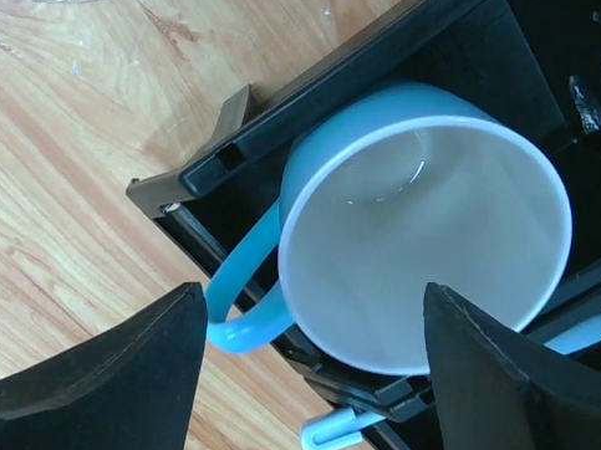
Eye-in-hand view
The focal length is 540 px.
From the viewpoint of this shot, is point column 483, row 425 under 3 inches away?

No

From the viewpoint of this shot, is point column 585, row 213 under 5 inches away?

No

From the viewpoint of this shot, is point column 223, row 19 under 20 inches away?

Yes

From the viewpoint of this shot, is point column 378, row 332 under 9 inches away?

Yes

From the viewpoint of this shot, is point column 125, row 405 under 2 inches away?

No

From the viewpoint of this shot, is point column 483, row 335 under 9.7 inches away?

Yes

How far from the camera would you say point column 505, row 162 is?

6.3 inches

